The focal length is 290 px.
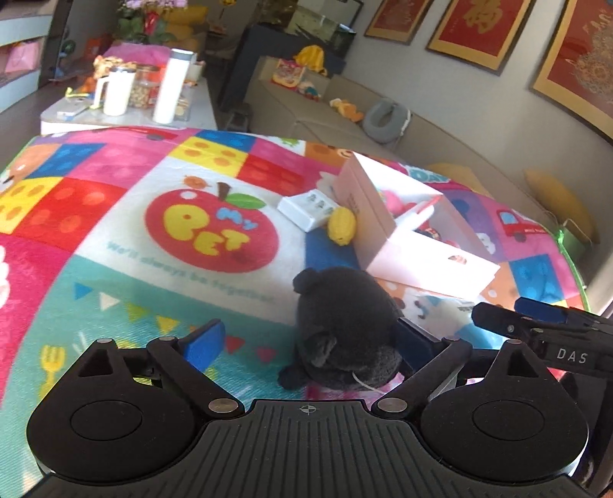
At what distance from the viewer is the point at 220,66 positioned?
3.190 meters

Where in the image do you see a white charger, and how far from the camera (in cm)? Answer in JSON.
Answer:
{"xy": [310, 208], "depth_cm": 33.5}

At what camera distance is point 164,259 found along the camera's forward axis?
0.677 ft

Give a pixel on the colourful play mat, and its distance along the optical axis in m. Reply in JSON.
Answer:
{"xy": [114, 229], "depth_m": 0.202}

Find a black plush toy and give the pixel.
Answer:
[345,313]

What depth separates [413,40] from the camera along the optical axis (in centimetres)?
167.8

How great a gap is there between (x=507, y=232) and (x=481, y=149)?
114.5 cm

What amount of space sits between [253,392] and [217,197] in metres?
0.214

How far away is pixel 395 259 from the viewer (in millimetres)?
294

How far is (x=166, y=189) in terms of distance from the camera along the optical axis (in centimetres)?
27.0

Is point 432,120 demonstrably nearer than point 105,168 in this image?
No

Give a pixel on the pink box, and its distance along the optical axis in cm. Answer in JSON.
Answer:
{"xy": [421, 261], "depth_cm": 29.9}

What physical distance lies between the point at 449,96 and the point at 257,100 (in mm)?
1362

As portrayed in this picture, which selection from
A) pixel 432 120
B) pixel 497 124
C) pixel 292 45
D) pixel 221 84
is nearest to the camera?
pixel 497 124

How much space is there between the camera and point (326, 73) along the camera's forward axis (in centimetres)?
230.1

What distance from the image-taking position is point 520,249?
43.0cm

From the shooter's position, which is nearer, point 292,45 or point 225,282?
point 225,282

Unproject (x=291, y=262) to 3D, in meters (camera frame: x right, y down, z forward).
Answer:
(-0.015, 0.009, 0.272)

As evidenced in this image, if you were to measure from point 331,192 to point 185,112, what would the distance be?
0.657 meters

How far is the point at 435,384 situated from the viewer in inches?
2.69

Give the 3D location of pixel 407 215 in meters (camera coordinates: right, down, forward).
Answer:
(0.141, -0.054, 0.388)

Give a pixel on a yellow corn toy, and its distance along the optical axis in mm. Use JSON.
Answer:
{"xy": [340, 226], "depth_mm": 317}
